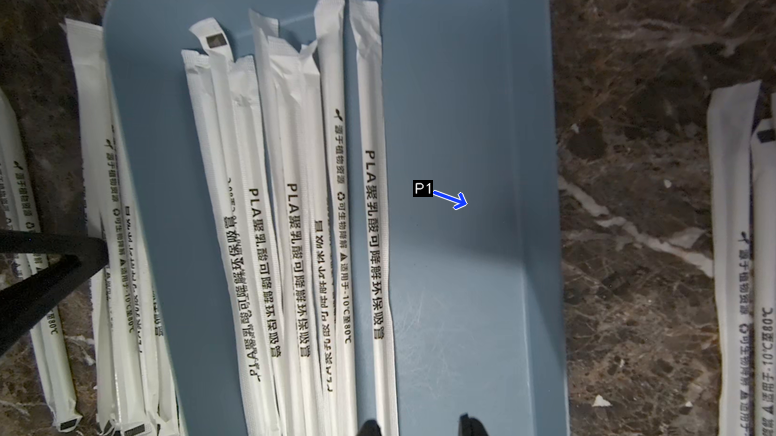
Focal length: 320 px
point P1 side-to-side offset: 2.2 centimeters right.
